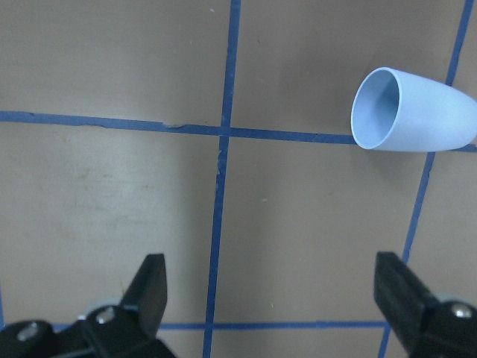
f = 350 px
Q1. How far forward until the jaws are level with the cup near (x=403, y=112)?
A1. approx. 0.164 m

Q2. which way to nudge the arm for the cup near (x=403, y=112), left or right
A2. right

